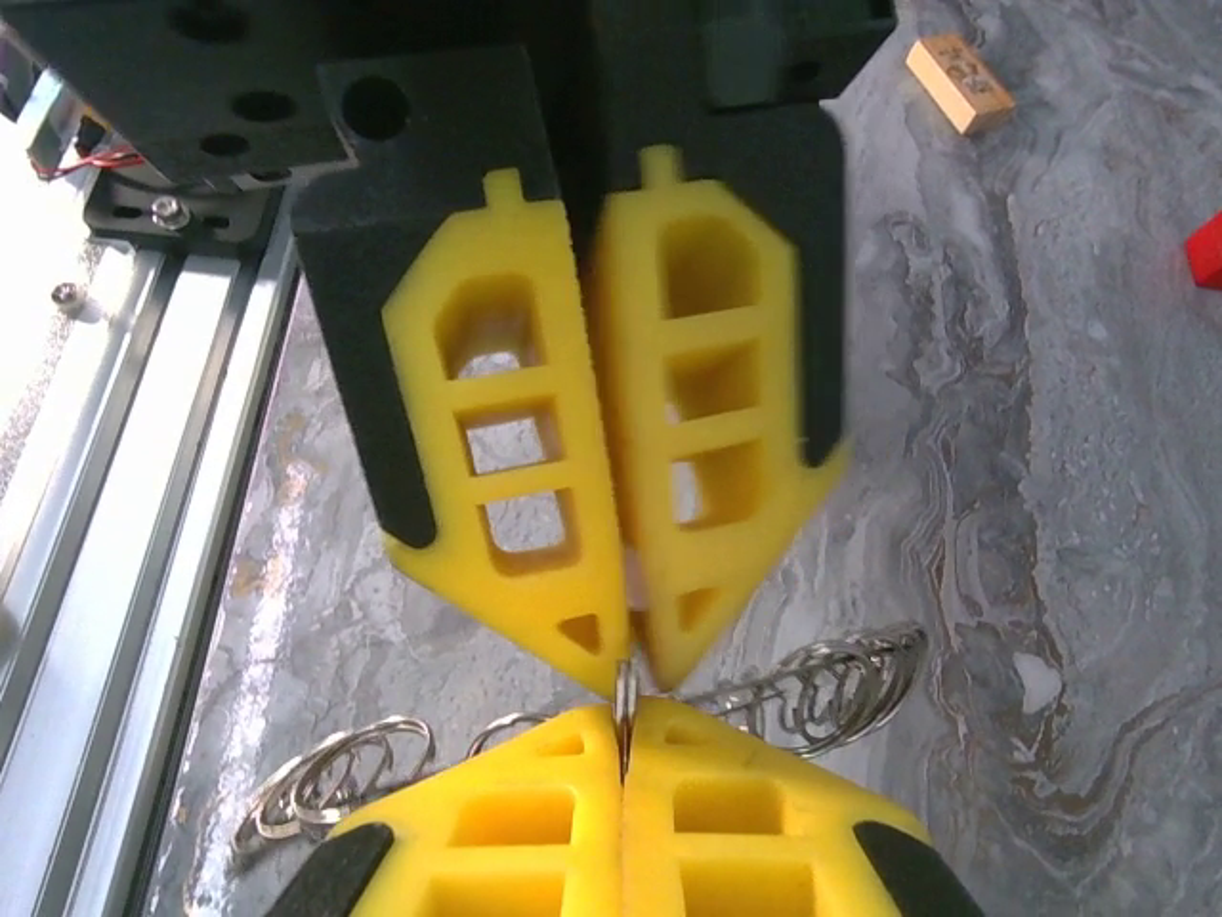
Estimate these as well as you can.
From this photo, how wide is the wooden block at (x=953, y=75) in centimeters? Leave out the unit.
3.4

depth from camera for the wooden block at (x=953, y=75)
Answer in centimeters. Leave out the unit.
39.9

